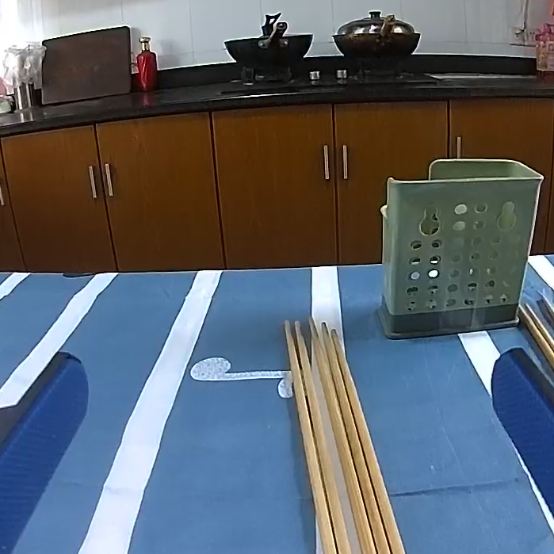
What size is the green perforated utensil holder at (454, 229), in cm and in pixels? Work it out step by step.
Actual size ≈ 15.6 cm
Edges: (458, 332), (462, 159)
Apparent size = sqrt((462 - 458)^2 + (332 - 159)^2) = 173 px
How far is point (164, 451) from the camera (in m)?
0.292
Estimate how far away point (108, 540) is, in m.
0.216
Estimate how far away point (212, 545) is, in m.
0.219
